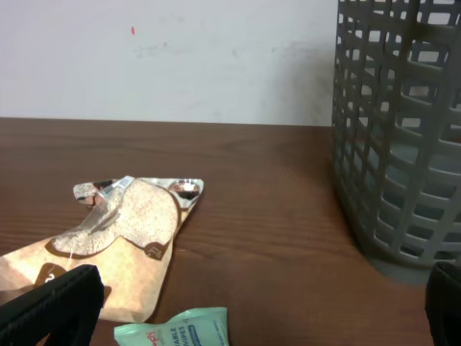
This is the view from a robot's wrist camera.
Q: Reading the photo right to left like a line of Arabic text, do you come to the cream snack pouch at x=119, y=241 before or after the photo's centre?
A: After
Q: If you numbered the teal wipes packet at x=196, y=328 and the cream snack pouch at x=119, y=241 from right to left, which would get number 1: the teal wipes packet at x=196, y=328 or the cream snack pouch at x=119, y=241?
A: The teal wipes packet
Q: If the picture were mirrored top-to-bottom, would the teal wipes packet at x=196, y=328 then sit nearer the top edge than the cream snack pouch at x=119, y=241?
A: Yes
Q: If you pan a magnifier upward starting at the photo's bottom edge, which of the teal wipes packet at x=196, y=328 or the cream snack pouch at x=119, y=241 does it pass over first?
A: The teal wipes packet
